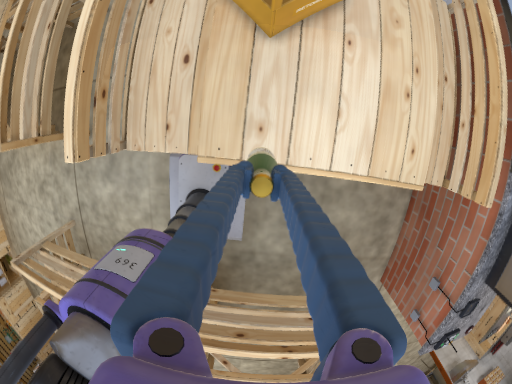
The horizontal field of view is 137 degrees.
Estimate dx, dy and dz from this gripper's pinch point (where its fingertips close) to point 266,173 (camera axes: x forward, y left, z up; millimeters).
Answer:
(-15, -6, 8)

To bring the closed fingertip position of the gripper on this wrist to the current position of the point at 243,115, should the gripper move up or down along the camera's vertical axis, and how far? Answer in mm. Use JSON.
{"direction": "up", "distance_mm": 185}

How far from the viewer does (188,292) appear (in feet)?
0.219

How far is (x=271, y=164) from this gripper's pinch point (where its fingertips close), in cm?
4.3

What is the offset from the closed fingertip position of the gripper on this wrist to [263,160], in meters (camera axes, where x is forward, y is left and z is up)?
(0.028, -0.004, 0.032)

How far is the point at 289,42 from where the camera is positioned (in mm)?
474

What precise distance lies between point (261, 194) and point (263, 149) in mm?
173

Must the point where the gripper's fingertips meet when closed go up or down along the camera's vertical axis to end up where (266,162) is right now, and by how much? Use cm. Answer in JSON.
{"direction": "up", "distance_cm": 2.9}

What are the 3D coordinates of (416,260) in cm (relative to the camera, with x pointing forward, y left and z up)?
(122.8, -120.4, -51.4)

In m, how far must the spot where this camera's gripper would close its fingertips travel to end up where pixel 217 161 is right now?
0.304

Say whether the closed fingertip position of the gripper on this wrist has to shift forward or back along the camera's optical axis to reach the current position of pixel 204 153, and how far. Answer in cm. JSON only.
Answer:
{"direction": "forward", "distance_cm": 26.8}

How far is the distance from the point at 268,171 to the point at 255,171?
19 millimetres

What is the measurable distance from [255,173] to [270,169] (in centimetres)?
3.5

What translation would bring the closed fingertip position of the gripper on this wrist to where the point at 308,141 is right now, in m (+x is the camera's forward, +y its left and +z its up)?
(0.252, -0.134, 0.120)

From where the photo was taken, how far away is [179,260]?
0.082 meters

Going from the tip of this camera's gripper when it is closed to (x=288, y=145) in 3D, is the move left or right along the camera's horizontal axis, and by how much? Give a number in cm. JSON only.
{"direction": "right", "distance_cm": 7.9}

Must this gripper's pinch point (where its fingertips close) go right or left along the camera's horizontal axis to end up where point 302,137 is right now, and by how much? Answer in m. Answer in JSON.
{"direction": "right", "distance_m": 0.117}

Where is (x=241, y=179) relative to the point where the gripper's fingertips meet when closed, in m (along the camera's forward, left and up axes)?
(-0.060, 0.024, -0.003)

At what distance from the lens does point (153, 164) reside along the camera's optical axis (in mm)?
1394

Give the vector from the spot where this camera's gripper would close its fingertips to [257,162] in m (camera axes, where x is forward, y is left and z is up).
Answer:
(0.024, 0.005, 0.029)
